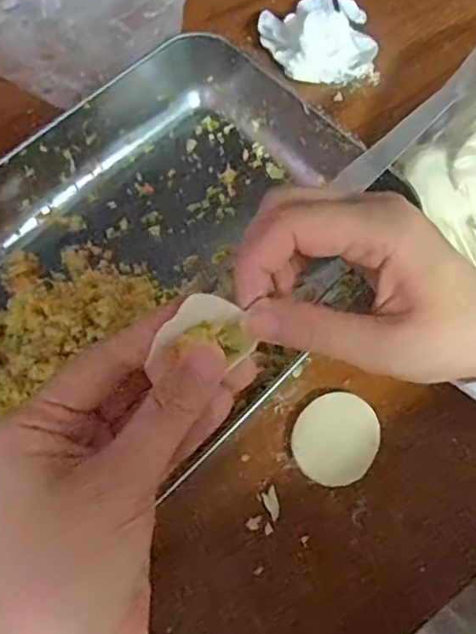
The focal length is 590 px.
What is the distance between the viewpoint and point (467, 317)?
237 mm

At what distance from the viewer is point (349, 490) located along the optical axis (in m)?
0.32

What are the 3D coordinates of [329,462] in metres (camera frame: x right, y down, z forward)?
(0.048, 0.075, 0.308)

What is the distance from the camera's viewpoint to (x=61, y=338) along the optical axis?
0.960ft

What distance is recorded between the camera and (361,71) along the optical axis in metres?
0.41

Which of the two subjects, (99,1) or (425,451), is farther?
(99,1)

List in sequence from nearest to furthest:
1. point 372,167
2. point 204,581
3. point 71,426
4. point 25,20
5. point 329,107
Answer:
1. point 71,426
2. point 204,581
3. point 372,167
4. point 25,20
5. point 329,107

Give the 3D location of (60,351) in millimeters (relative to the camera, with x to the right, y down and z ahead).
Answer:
(-86, 17, 293)

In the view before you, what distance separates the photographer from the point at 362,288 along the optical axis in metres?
0.24

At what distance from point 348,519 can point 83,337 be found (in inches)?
6.54

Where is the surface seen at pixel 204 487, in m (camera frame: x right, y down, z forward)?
(-0.017, 0.089, 0.315)

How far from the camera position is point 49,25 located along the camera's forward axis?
365mm

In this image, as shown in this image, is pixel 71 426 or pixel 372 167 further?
pixel 372 167

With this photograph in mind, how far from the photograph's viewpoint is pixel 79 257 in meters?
0.36

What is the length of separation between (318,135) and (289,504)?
0.716 feet

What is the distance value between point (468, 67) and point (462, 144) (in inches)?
2.29

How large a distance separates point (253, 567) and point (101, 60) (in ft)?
1.01

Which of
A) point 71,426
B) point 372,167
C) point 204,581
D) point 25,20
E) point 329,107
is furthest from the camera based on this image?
point 329,107

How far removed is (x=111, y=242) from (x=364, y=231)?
0.611 feet

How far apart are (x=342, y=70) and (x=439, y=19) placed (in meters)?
0.10

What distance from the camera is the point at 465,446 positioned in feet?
1.07

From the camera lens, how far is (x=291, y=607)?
0.979 ft

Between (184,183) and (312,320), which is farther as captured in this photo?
(184,183)
